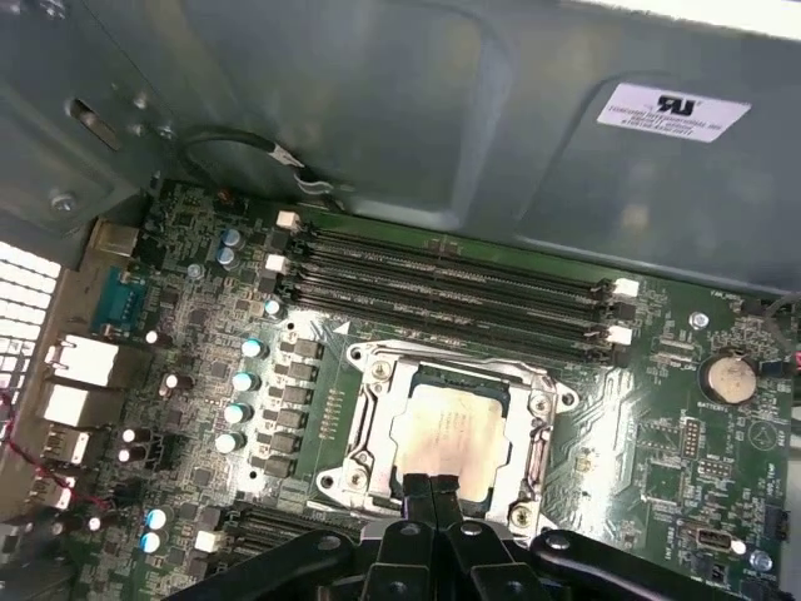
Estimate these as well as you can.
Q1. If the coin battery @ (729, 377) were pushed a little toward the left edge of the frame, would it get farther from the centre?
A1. No

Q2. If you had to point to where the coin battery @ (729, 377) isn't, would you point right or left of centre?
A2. Left

